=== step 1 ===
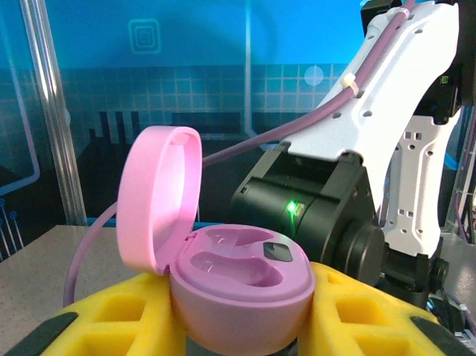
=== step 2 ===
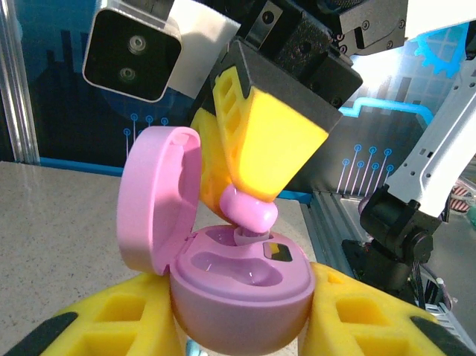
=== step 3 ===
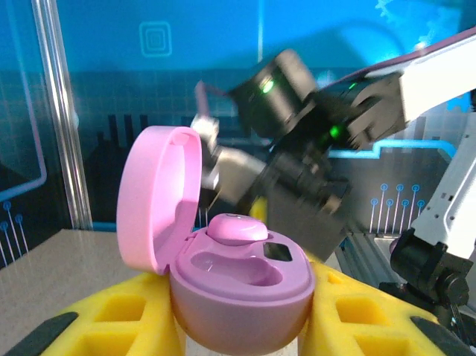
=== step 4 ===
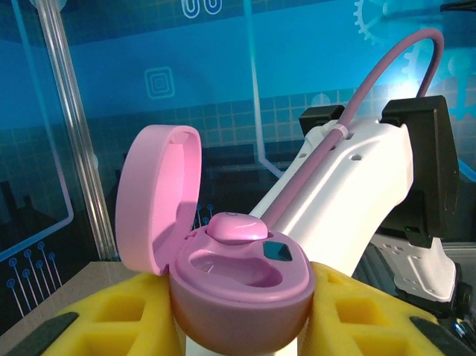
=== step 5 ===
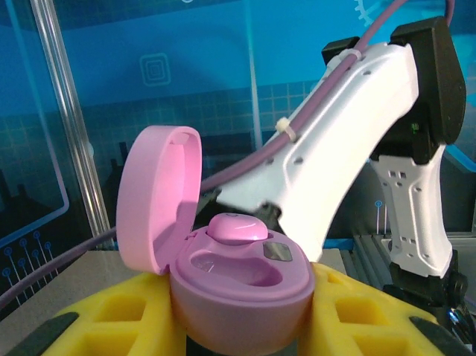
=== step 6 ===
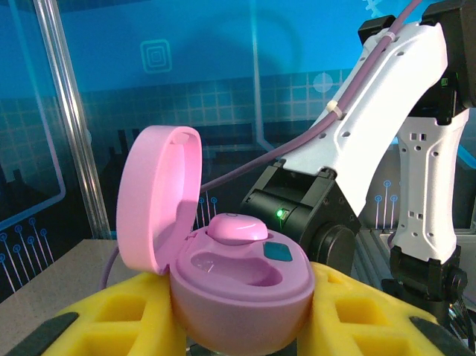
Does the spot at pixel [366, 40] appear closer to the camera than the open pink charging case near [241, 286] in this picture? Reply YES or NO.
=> NO
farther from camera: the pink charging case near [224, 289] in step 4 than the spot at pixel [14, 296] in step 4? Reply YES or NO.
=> NO
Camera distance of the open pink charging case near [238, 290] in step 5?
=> 6.3 centimetres
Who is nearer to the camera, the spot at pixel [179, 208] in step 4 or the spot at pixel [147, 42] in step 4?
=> The spot at pixel [179, 208] in step 4
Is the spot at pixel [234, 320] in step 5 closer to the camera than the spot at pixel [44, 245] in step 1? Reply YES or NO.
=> YES
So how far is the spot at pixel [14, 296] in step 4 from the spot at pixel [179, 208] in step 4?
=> 73.1 centimetres
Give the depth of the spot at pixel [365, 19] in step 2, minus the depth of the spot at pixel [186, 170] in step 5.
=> 10.0 centimetres
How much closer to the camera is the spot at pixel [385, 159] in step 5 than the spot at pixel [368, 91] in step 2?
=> 32.5 centimetres
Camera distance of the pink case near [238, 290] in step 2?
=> 6.5 centimetres
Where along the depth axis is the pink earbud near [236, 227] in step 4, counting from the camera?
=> 8.6 centimetres
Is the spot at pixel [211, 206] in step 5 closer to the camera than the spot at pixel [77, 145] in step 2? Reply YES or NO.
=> YES
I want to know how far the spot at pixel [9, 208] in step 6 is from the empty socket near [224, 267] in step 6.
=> 72.7 centimetres
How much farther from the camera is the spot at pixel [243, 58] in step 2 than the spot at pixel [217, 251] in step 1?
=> 3.3 centimetres
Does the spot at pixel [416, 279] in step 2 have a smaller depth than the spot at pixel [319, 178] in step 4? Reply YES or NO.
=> NO
